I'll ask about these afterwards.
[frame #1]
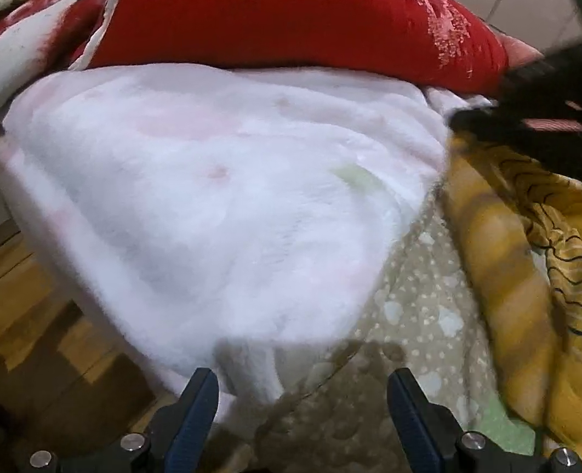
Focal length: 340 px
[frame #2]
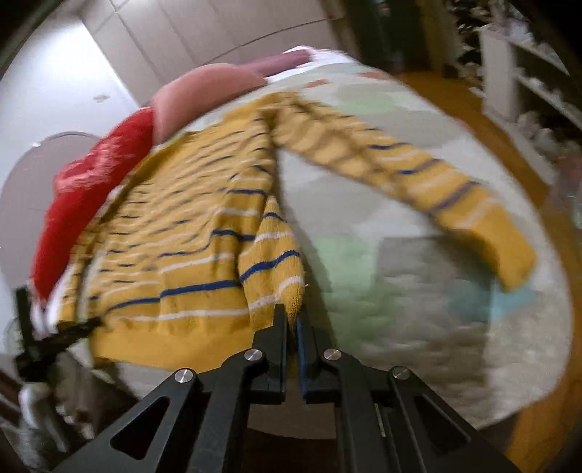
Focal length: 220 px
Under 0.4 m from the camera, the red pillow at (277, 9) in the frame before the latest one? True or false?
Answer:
True
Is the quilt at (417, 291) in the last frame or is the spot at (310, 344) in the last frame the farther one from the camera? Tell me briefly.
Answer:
Farther: the quilt at (417, 291) in the last frame
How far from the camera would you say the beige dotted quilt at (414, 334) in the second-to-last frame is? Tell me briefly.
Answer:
Around 0.158 m.
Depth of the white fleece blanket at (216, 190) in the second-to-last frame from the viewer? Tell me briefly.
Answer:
The depth is 0.187 m.
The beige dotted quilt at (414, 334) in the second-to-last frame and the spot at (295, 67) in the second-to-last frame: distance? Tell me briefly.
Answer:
About 0.315 m, straight-line.
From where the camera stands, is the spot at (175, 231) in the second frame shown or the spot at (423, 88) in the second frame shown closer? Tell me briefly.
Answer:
I'd say the spot at (175, 231) in the second frame shown.
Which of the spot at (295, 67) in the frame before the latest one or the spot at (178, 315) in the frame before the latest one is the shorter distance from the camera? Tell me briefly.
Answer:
The spot at (178, 315) in the frame before the latest one, I think.
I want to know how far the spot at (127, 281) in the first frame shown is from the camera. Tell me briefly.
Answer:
It's roughly 0.182 m from the lens.
